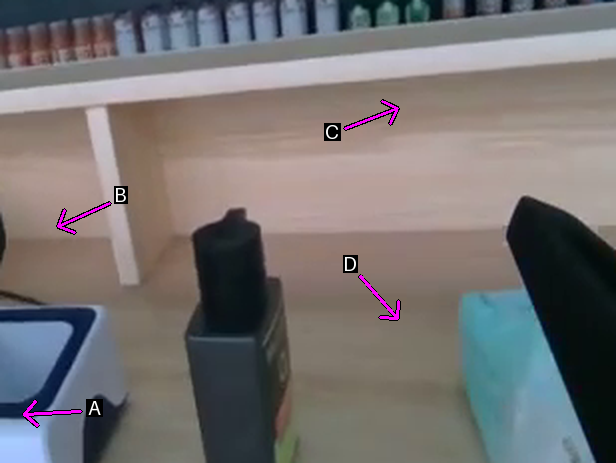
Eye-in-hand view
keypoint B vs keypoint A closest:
keypoint A
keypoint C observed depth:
0.544 m
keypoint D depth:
0.493 m
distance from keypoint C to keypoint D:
0.171 m
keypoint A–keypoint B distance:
0.356 m
